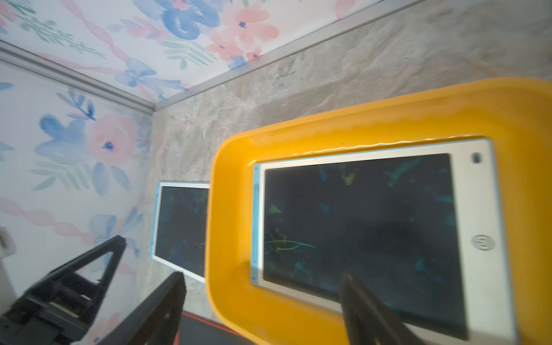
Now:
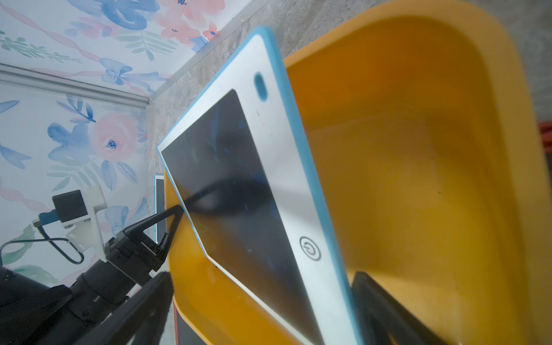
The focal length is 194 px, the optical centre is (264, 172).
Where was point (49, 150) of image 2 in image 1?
[37, 143]
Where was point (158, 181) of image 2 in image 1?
[164, 188]
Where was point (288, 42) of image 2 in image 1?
[349, 72]
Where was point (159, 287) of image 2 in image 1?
on the gripper
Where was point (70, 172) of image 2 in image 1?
[57, 170]
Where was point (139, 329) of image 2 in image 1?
on the gripper
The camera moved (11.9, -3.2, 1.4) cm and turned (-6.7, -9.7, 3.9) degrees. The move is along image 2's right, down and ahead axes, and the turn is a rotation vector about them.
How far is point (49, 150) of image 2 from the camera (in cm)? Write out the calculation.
Match in image 1: (37, 143)
Lens distortion: small
Without the rotation = (37, 143) rotated by (6.7, 9.7, -3.9) degrees = (98, 138)
Shift in x = 98 − 49 = 49 px
Pixels from centre = 98 − 264 = -166 px
Depth = (focal length × move right − pixels from centre × move ahead) ÷ shift = (194 × 11.9 − (-166) × 1.4) ÷ 49 = (2308.6 − (-232.4)) ÷ 49 = 2541 ÷ 49 = 51.9 cm
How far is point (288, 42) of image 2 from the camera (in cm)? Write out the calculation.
Match in image 1: (349, 72)
Lens distortion: small, but non-square pixels can throw off triangulation
Depth by eye ≈ 20.7 cm
